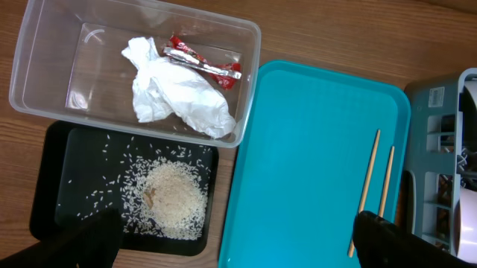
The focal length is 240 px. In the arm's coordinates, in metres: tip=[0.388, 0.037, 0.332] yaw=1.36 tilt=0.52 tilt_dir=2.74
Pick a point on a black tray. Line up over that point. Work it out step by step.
Black tray: at (75, 141)
Spot straight below the gripper: (218, 164)
Offset right in the picture: about -0.243 m
Offset up in the picture: about 0.037 m
Picture right, in the arm's axes = (cos(yaw), sin(yaw)) = (cos(1.36), sin(1.36)) = (0.209, 0.978)
Picture up, in the arm's axes = (-sin(yaw), cos(yaw)) = (-0.978, 0.209)
Move = offset right * picture right + offset up * picture up = -0.243 * (0.209, 0.978) + 0.037 * (-0.978, 0.209) = (-0.087, -0.230) m
New position = tip + move = (0.388, 0.037) + (-0.087, -0.230) = (0.301, -0.193) m
Length of the move = sqrt((-0.087)^2 + (-0.230)^2) = 0.246 m
Lined up to begin with (within 0.02 m)? 0.246 >= 0.02, so no
